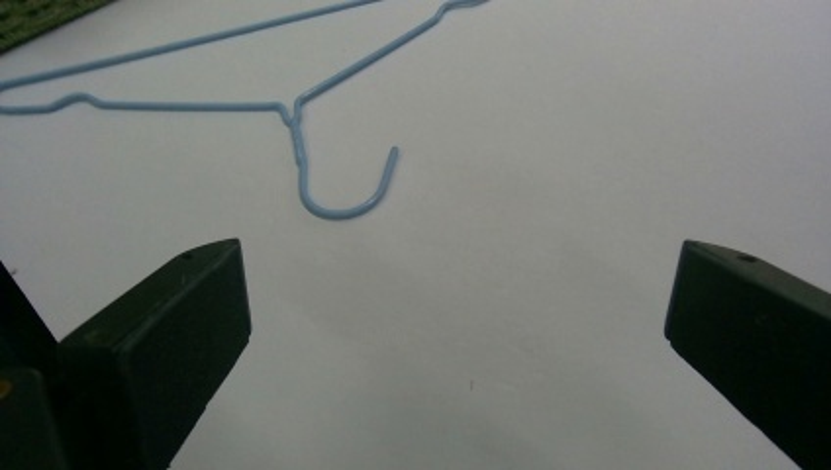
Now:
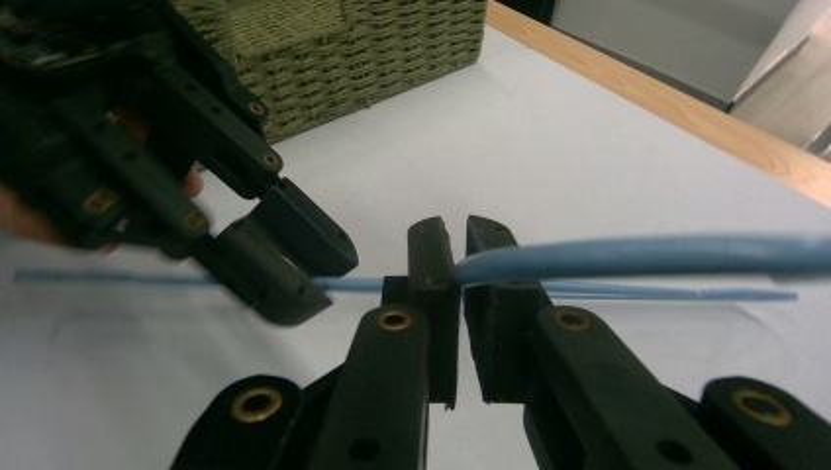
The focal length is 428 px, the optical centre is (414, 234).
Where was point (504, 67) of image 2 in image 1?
out of view
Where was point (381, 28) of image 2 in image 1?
out of view
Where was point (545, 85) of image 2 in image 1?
out of view
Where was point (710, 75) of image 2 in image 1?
out of view
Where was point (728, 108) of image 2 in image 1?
out of view
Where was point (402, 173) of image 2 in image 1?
out of view
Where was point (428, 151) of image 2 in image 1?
out of view
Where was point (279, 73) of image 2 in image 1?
out of view
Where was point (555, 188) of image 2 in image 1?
out of view
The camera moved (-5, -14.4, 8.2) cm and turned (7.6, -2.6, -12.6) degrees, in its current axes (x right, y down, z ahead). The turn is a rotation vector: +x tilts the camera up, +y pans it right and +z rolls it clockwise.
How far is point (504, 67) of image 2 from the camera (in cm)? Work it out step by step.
Same point in image 1: out of view, so can't triangulate
Depth by eye ≈ 41.3 cm
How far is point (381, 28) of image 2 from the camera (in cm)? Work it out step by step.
Same point in image 1: out of view, so can't triangulate
Depth by eye ≈ 33.0 cm
